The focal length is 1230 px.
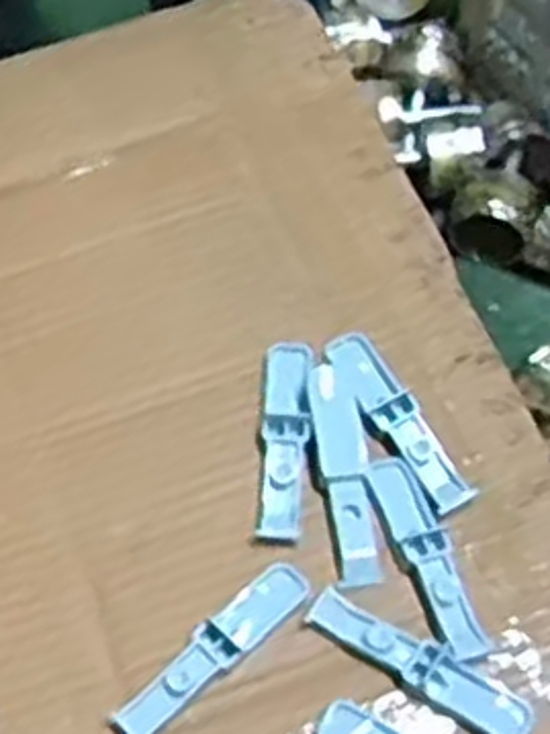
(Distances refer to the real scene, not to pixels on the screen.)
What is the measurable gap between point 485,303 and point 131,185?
39.7 centimetres

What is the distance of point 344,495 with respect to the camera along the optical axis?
539mm

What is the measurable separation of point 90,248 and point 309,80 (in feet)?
0.492

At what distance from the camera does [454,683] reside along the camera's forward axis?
49.5 centimetres

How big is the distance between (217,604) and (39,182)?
0.248 metres

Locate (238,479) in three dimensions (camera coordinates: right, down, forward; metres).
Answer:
(-0.017, 0.051, 0.555)

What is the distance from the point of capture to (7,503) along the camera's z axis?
0.545 m

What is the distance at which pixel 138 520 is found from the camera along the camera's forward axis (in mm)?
546

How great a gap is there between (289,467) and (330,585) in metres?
0.057

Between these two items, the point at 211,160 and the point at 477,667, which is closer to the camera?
the point at 477,667

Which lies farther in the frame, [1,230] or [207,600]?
[1,230]

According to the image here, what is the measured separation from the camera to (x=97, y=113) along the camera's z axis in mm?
658

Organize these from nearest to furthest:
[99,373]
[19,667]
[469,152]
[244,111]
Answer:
[19,667] < [99,373] < [244,111] < [469,152]

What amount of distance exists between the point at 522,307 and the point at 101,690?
1.860ft

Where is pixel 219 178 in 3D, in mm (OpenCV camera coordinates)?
(-29, -94, 644)

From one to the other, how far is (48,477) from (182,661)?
11.5 centimetres

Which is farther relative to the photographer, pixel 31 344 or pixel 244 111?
pixel 244 111

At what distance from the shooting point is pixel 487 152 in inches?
39.41

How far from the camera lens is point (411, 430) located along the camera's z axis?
0.556 meters

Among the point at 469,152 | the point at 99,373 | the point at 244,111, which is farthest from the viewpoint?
the point at 469,152

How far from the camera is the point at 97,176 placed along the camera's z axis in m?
0.641

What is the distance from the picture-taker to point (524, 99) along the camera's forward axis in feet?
3.332

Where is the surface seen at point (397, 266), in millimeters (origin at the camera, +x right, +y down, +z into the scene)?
(60, -48, 616)
